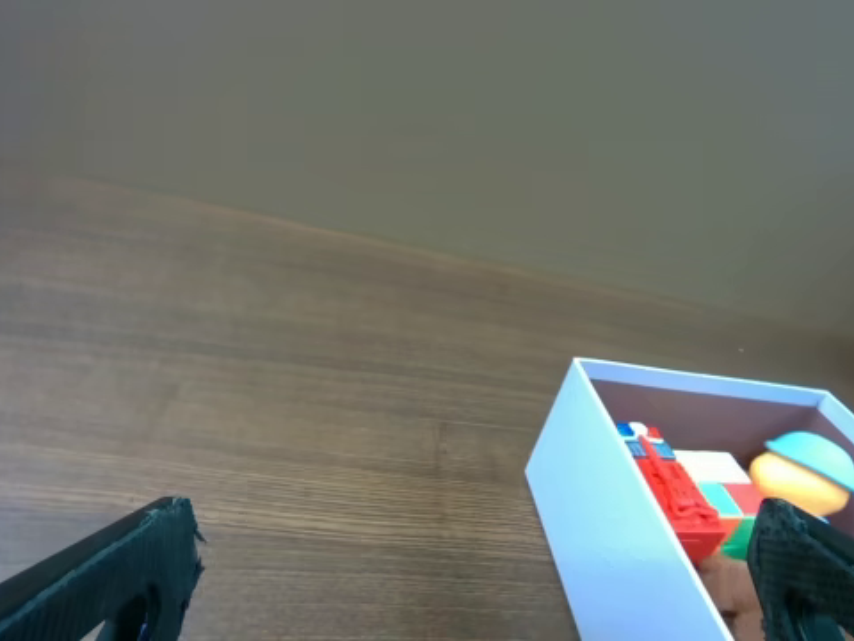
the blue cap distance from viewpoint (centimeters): 34
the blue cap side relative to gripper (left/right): right
